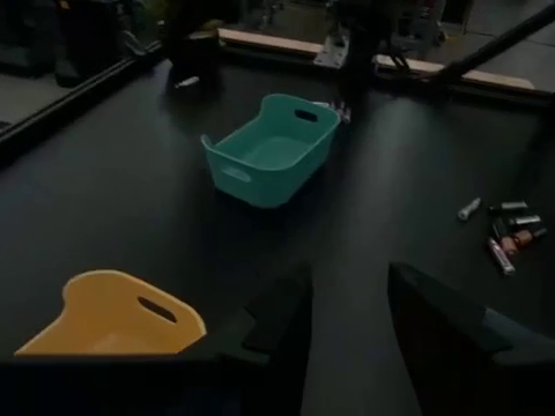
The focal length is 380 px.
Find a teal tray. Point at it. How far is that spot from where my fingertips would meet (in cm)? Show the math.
Where the fingertips would meet: pixel (349, 277), depth: about 11.0 cm
Teal tray: pixel (272, 150), depth: about 46.9 cm
Ahead = object depth - fingertip depth = 46.9 - 11.0 = 35.9 cm
Right of the fingertips: about -6.3 cm
Down from the fingertips: about -9.5 cm
Distance = sqrt(ahead^2 + right^2 + down^2) = sqrt(35.9^2 + (-6.3)^2 + (-9.5)^2) = 37.7 cm
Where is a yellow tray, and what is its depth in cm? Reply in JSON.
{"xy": [110, 314], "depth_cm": 25.8}
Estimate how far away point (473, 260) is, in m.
0.37
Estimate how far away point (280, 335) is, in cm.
6.3
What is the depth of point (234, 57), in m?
0.69
